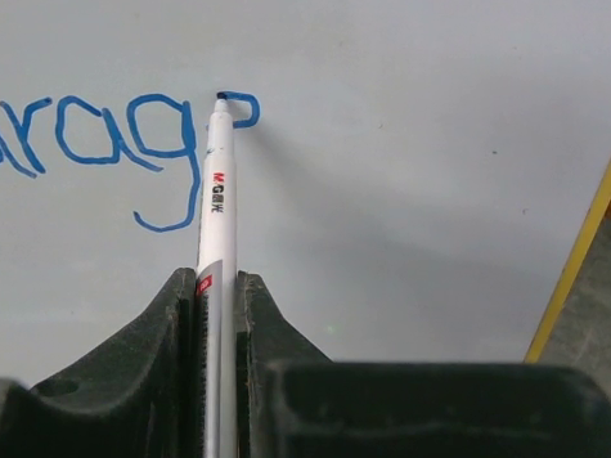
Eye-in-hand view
In camera coordinates, the surface at x=263, y=242 has a depth of 9.1 inches.
In camera coordinates, the surface at x=107, y=95 has a depth of 7.2 inches.
Measured from the camera, the surface at x=525, y=272 is 10.0 inches away.
From the viewpoint of this photo, the surface at x=597, y=66 is 7.7 inches away.
The distance from the camera to the surface at x=32, y=81 comes out to 7.0 inches.
